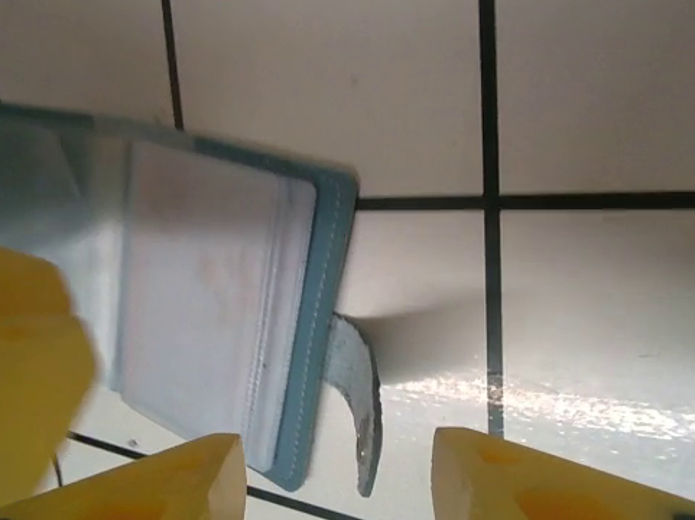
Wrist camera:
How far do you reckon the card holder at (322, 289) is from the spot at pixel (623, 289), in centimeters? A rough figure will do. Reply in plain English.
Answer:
Looks like 8 centimetres.
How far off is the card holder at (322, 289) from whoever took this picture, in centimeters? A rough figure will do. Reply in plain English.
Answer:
Roughly 16 centimetres from the viewpoint.
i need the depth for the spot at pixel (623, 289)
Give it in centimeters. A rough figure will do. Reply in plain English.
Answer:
Roughly 13 centimetres.
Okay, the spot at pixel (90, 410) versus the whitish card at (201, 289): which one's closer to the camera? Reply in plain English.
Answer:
Should be the whitish card at (201, 289).
